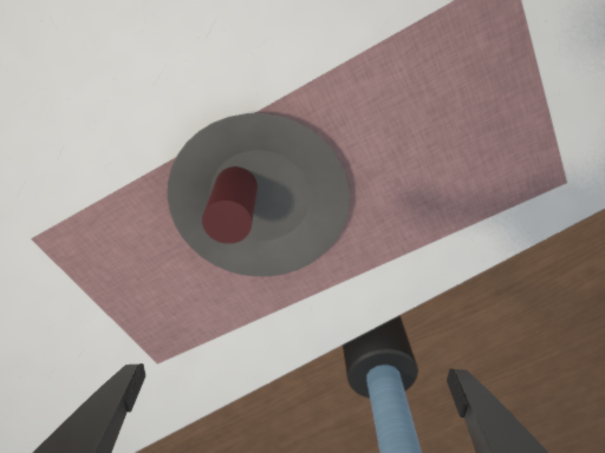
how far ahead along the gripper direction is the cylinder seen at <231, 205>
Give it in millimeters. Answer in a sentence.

The along-axis distance from the fingertips to the cylinder seen at <231, 205> works out to 210 millimeters.

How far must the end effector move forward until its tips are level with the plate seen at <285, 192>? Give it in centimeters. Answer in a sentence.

The gripper's remaining advance to be level with the plate seen at <285, 192> is 28.7 centimeters.

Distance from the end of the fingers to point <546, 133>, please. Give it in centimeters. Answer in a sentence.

From the fingertips, the distance to point <546, 133> comes to 37.9 centimeters.

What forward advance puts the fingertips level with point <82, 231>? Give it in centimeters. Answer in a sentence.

Only counting the approach direction, point <82, 231> is forward of the fingertip plane by 28.5 centimeters.

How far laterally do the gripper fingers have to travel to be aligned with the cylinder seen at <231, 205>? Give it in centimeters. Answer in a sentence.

Lining my fingers up with the cylinder seen at <231, 205> takes a sideways move of 5.7 centimeters to the left.

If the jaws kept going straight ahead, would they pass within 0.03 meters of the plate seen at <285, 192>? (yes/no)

no

